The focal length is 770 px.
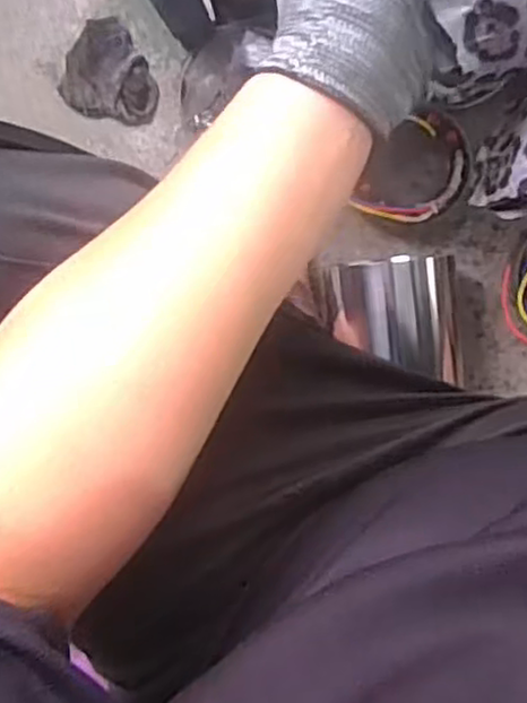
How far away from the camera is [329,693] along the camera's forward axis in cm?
25.7

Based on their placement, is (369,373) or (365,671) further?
(369,373)

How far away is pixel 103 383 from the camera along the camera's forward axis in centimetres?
28.3

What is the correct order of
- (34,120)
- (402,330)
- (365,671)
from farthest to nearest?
(34,120), (402,330), (365,671)

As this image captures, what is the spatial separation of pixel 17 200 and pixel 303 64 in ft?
0.448

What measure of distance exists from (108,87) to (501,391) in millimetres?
503

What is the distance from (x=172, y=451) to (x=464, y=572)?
0.377 ft

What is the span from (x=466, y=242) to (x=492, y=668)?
56.4 cm

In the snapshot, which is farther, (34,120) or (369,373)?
(34,120)

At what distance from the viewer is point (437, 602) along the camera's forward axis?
10.90 inches

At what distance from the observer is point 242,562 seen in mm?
396

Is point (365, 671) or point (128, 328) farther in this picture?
point (128, 328)

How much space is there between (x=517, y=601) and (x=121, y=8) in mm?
702

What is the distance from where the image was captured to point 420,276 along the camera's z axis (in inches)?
27.42

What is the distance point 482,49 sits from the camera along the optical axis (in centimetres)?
35.4

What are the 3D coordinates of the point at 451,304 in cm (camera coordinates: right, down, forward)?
(17.0, -4.3, 70.4)

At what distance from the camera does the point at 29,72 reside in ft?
2.563

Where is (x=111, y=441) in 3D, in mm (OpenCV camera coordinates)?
(-55, 32, 281)

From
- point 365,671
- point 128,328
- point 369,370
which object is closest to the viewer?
point 365,671

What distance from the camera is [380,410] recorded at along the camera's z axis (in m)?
0.455

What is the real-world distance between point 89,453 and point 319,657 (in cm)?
10.4

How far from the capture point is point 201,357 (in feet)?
0.984

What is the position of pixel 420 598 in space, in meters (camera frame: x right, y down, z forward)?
(0.054, 0.085, 0.276)
